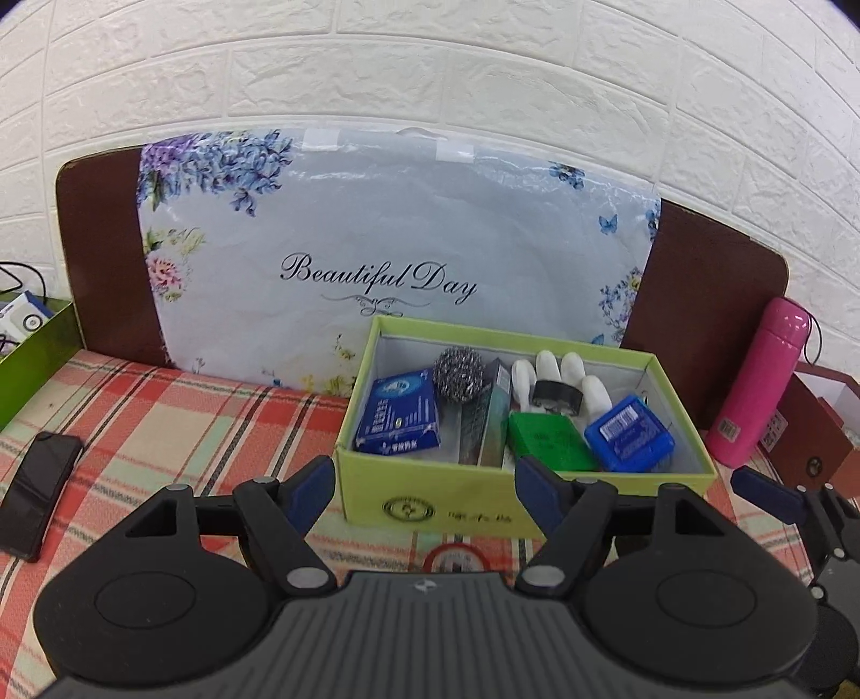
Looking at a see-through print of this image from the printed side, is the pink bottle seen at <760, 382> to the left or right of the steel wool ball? right
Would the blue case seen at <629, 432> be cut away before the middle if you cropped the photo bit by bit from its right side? yes
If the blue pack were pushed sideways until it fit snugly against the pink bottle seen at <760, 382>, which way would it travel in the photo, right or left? right
